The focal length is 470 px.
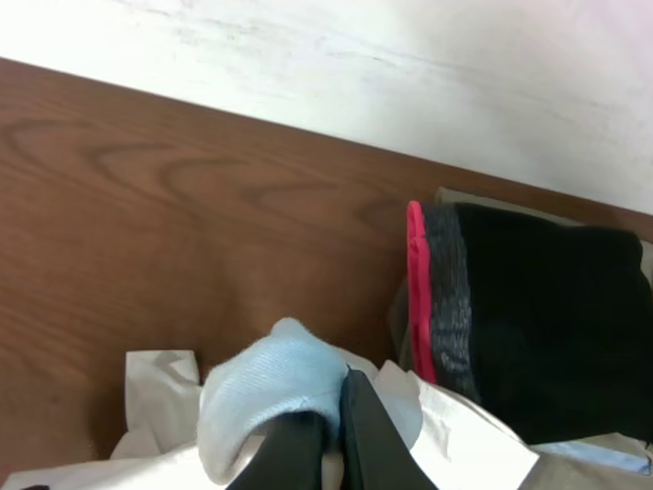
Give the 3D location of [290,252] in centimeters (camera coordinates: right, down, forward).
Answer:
(-4.0, 0.8, 52.5)

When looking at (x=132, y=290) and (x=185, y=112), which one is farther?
(x=185, y=112)

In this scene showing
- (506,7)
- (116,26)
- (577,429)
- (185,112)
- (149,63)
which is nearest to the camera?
(506,7)

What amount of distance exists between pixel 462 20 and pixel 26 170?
0.509 metres

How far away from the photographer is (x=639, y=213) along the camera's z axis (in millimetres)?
557

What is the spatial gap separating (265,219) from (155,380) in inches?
8.13

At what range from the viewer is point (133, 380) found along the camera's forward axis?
45.9cm

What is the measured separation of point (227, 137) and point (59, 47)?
0.751ft

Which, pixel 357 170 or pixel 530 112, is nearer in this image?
pixel 530 112

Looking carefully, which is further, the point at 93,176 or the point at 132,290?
the point at 93,176

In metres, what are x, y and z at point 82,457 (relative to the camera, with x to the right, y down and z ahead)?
(-0.231, 0.201, 0.441)

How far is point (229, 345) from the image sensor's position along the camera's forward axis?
19.10 inches

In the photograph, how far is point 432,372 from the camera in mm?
423

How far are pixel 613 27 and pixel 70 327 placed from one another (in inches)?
22.40

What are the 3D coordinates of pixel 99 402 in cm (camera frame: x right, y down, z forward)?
(-22.4, 15.5, 46.0)

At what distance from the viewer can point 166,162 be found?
56.1 centimetres

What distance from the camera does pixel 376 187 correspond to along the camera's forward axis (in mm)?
559

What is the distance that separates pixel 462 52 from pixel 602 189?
0.261 metres

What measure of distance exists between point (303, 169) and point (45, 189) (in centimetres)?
30.3

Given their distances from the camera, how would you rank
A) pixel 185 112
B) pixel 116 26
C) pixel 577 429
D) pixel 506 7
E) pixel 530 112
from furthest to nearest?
pixel 185 112, pixel 116 26, pixel 530 112, pixel 577 429, pixel 506 7

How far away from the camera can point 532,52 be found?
393mm

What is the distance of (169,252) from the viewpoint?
1.706ft

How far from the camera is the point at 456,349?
41.7 centimetres
